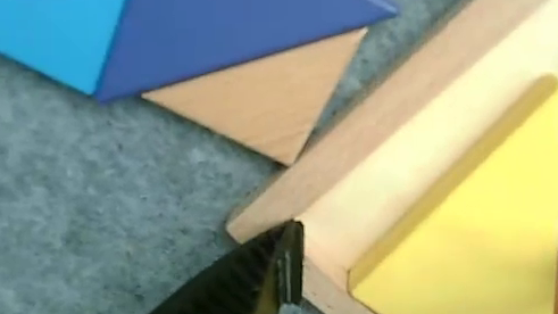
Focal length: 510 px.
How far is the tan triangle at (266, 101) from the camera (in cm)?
10.9
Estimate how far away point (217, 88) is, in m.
0.105
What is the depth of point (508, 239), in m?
0.116
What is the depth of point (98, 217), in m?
0.127
